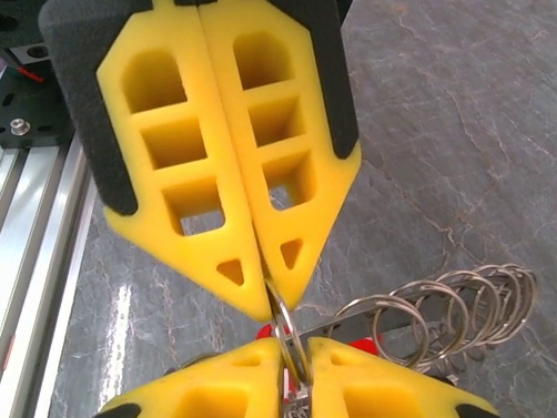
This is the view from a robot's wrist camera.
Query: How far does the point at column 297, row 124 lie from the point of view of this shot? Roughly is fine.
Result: The camera is 9cm from the point at column 297, row 124.
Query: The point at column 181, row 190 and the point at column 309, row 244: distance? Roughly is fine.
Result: approx 3cm
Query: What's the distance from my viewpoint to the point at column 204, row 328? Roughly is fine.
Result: 25cm, roughly.
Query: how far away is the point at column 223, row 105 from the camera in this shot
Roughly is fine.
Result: 8cm, roughly.
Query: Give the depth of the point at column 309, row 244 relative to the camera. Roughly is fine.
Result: Close to 9cm.
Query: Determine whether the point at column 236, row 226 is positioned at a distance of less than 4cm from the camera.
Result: no
